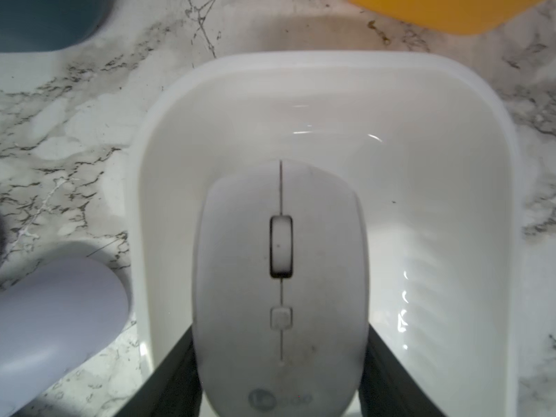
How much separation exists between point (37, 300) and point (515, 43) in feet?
1.132

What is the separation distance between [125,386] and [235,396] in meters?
0.140

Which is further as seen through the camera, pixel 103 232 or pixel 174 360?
pixel 103 232

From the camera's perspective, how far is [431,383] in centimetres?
15.3

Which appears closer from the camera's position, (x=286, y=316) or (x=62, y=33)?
(x=286, y=316)

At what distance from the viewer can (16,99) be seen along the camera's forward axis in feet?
0.467

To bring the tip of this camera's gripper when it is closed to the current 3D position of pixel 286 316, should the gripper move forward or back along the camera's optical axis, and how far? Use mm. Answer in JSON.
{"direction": "back", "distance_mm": 26}

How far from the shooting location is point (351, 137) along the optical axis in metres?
0.156

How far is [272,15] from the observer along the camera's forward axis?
14.7cm

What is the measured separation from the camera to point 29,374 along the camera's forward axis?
5.09 inches

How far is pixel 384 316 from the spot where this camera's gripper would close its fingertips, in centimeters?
10.4

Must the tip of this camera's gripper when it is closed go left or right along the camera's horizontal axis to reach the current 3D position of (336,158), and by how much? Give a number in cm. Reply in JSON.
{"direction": "right", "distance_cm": 3.6}

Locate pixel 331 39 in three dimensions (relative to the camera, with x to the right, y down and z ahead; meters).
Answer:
(0.035, -0.104, 0.150)

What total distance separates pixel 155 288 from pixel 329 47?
6.44 inches

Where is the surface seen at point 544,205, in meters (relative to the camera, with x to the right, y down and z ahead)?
(0.204, -0.002, 0.172)

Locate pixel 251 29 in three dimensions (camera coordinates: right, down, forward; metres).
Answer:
(-0.016, -0.106, 0.147)

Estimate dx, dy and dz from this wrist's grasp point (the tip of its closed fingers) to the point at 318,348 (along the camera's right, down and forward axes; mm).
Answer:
(9, -9, -25)

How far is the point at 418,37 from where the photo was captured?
0.154 m

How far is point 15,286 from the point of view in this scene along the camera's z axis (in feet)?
0.468

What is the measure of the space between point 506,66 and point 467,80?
0.121 metres

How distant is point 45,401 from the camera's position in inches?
6.25

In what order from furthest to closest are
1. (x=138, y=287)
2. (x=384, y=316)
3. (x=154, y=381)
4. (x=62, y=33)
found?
(x=384, y=316) > (x=62, y=33) > (x=138, y=287) > (x=154, y=381)

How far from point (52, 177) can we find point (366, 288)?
187 mm

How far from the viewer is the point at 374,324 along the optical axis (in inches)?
6.59

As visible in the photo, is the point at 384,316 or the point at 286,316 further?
the point at 384,316

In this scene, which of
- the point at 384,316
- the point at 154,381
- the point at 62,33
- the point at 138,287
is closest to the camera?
the point at 154,381

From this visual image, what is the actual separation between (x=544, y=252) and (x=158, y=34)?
311 mm
